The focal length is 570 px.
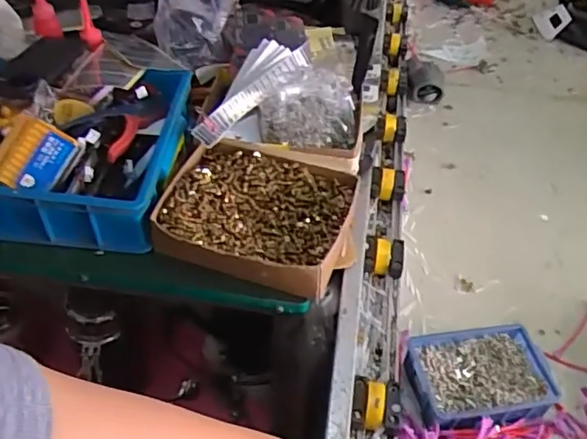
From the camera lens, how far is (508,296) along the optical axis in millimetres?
757

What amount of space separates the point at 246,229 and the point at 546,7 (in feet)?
3.672

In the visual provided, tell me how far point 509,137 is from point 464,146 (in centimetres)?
10.3

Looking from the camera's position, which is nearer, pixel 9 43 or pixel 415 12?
pixel 9 43

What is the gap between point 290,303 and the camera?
63.2 centimetres

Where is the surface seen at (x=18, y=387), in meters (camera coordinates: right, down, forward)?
(-0.130, 0.080, 0.270)

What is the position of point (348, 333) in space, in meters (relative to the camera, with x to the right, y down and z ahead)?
(0.059, 0.121, 0.605)

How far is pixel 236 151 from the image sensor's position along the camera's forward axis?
73.6 cm

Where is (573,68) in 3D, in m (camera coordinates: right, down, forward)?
(0.604, -0.325, 1.225)

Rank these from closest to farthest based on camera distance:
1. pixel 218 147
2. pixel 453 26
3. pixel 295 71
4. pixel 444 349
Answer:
1. pixel 444 349
2. pixel 218 147
3. pixel 295 71
4. pixel 453 26

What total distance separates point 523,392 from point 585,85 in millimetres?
815

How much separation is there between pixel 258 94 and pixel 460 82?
52.1cm

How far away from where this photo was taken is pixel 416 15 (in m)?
1.397

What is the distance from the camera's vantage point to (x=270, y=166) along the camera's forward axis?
723 millimetres

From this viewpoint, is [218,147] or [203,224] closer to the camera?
[203,224]

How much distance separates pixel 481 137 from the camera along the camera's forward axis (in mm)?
1036

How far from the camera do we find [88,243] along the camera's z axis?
0.677m

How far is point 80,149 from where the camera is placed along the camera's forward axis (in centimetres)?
69.4

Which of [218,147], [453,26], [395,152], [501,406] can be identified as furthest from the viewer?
[453,26]

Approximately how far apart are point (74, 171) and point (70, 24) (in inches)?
19.25

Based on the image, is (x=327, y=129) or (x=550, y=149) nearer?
(x=327, y=129)

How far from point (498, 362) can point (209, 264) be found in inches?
13.63

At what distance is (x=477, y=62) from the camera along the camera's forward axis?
120.6 cm
